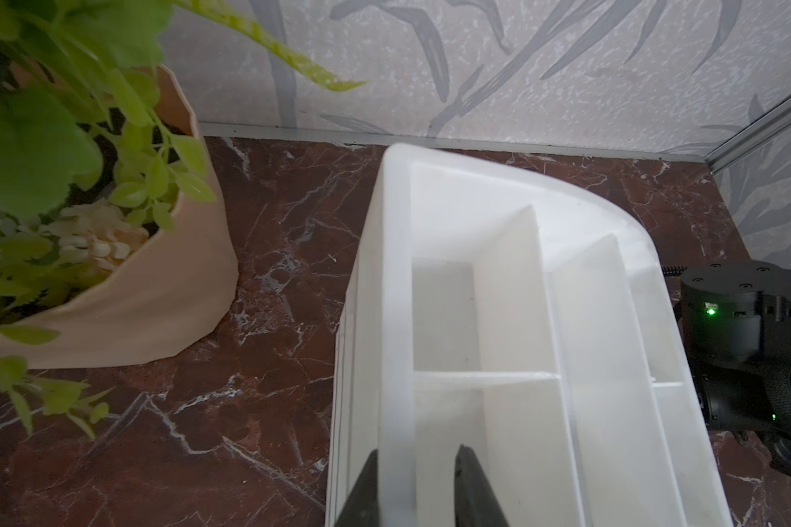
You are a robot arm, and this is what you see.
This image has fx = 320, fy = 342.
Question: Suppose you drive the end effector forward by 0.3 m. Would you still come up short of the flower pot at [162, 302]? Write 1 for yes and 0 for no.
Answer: 0

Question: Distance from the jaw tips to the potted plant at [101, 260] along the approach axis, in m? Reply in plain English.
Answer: I'd say 0.086 m.

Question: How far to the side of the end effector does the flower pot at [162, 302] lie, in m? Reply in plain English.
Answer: Something like 0.163 m to the left.

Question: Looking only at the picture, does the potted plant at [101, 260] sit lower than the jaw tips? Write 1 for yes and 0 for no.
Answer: 0.

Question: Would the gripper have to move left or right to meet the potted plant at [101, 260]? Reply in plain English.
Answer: My answer: left.

